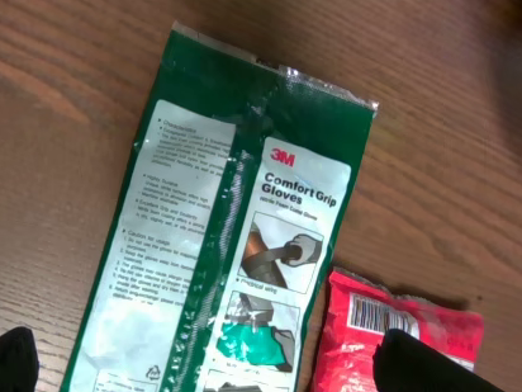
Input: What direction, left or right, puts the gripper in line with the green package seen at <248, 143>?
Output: right
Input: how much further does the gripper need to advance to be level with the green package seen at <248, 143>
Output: 0.168 m from the fingertips.
